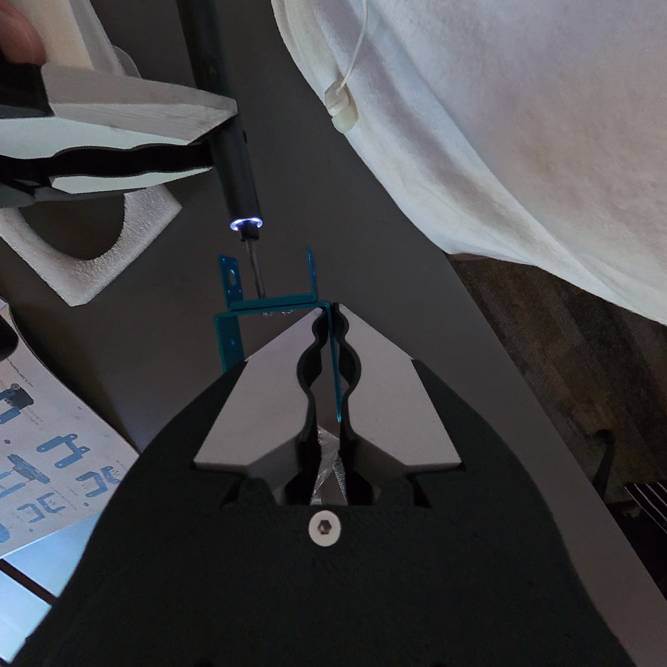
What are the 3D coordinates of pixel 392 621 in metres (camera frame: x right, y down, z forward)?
(0.008, 0.041, 0.040)

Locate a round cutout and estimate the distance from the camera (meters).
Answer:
(78, 231), 0.213 meters

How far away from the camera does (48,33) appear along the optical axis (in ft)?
0.32

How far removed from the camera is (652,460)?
1412mm

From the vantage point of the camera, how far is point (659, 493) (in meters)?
1.04

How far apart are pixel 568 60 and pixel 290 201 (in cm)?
15.8

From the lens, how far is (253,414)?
0.08 m

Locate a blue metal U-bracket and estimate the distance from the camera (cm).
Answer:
[231, 343], 14.2 cm

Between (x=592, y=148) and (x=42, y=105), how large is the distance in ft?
0.57

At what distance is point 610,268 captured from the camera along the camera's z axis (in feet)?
0.32

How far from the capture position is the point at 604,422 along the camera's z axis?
1.36 metres

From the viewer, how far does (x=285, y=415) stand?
7.6 cm

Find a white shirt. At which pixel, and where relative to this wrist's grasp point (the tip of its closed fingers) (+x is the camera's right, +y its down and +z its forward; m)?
[505, 126], offset (0.057, -0.053, -0.062)

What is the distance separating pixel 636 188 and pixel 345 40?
13.8 cm

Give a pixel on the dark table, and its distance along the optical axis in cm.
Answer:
(378,223), 20.1 cm

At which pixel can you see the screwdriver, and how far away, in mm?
(238, 173), 129 mm

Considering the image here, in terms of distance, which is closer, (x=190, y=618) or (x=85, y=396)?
(x=190, y=618)

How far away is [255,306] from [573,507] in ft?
1.13

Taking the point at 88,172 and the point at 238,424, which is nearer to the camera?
the point at 238,424

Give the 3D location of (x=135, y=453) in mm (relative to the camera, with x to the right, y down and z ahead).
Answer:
(-191, 116, 271)

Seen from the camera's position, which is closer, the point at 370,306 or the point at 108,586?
the point at 108,586

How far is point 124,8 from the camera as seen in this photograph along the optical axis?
0.562ft

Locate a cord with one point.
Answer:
[356,52]
